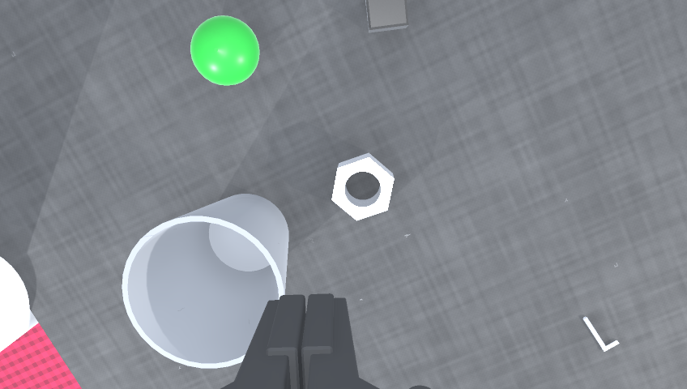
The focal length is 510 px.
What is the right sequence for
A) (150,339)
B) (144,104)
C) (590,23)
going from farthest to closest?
(144,104)
(590,23)
(150,339)

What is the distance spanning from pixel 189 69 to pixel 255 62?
5.7 cm

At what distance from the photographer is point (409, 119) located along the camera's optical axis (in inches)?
13.91

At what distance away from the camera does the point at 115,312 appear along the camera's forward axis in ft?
1.298

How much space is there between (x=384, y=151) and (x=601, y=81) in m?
0.151

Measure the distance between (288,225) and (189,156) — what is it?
85 mm

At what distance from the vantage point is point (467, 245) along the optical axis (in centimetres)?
37.2

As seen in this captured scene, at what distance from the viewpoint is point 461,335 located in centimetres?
38.8

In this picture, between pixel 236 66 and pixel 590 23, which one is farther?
pixel 590 23

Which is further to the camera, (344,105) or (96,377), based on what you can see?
(96,377)

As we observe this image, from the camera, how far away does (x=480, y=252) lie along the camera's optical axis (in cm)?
37.3

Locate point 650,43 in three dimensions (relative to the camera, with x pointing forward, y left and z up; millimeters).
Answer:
(336, -201, 99)

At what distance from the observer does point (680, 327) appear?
1.246 feet

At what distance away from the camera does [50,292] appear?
0.394 metres

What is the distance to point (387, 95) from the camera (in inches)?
13.79

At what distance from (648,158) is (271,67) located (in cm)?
26.5

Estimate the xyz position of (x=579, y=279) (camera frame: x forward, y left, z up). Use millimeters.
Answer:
(374, -172, -62)
